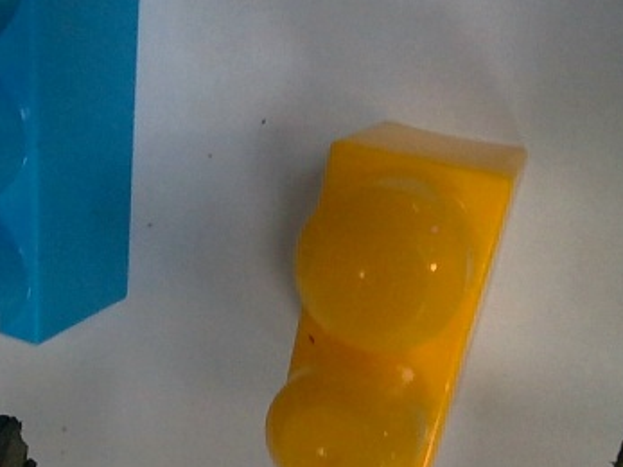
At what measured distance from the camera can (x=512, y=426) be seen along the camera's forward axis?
0.16 metres

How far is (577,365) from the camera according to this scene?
0.506 ft

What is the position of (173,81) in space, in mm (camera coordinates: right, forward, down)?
(-32, 168, -35)

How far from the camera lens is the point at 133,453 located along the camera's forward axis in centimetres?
20.4

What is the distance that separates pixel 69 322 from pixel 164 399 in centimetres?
4.4

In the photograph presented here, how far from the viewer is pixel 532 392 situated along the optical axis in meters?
0.16

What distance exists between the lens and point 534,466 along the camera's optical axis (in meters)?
0.16

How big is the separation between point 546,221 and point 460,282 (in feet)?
0.16

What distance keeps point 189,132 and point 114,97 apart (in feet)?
0.06

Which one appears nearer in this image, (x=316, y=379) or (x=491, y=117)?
(x=316, y=379)

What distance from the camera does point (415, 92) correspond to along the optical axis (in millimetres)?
152

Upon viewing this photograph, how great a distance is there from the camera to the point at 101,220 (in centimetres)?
16.7

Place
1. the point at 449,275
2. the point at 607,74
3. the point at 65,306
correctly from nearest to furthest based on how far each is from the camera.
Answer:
1. the point at 449,275
2. the point at 607,74
3. the point at 65,306

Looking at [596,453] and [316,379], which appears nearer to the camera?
[316,379]

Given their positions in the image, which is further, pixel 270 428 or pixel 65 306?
pixel 65 306

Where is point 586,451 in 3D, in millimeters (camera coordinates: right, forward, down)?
(60, 158, 48)

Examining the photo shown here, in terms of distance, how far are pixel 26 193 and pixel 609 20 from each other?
0.12 metres

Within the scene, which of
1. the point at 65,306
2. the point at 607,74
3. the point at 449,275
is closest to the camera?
the point at 449,275

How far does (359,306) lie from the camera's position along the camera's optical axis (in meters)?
0.11

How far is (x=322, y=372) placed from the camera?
0.12 metres

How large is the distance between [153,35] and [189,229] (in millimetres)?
46

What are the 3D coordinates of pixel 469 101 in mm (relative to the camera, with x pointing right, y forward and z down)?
(31, 148, -26)

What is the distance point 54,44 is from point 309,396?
0.08 metres
